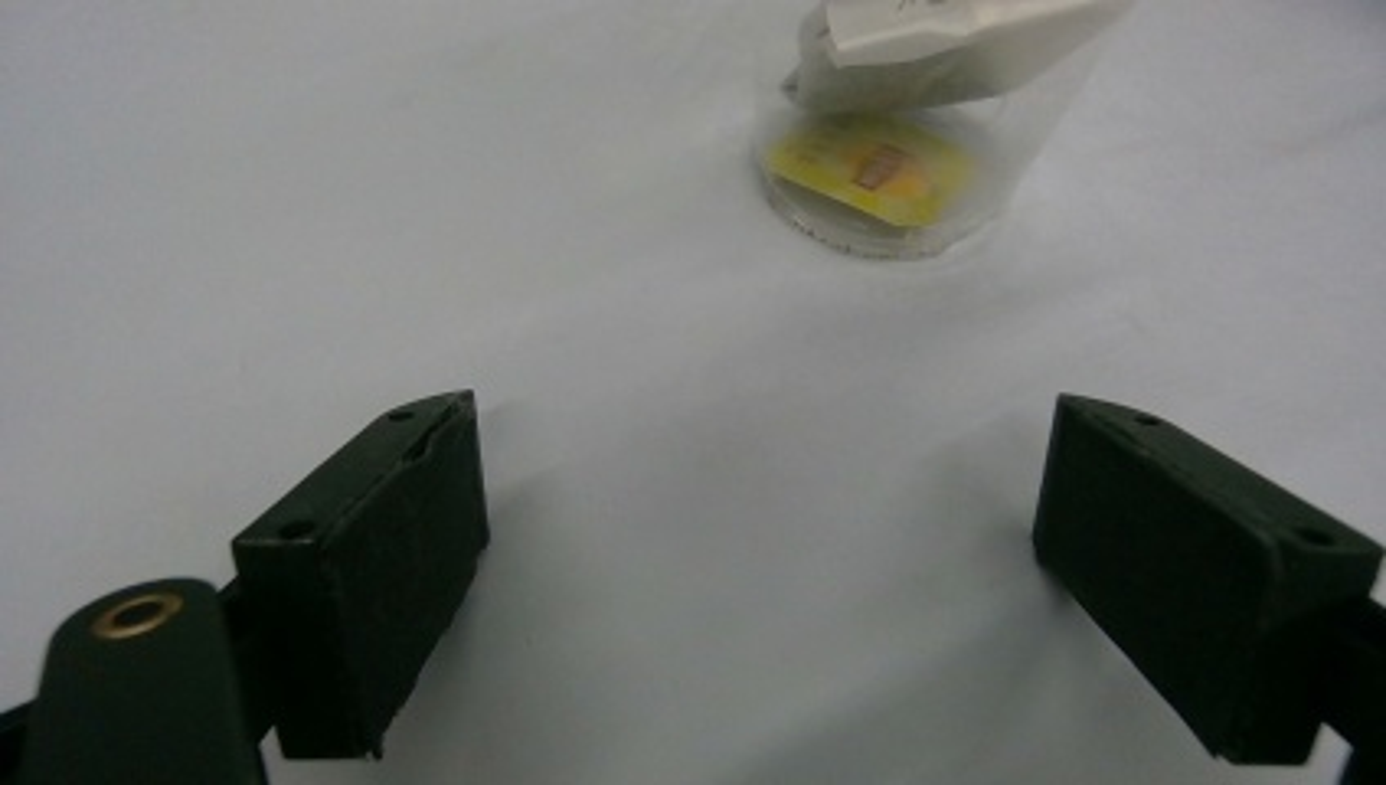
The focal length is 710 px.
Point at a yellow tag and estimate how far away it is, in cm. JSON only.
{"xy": [867, 158], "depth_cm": 12.6}
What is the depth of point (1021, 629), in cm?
9.2
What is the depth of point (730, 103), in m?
0.140
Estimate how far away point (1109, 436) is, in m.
0.074
